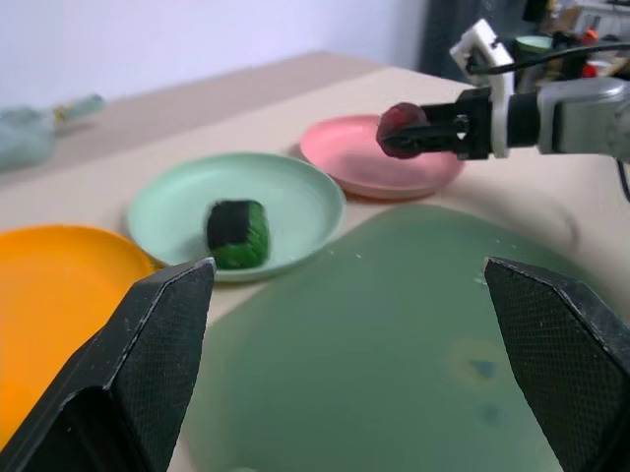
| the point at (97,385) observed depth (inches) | 2 |
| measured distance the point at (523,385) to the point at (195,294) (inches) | 3 |
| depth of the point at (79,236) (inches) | 13 |
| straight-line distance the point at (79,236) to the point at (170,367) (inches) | 12 |
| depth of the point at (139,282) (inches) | 3 |
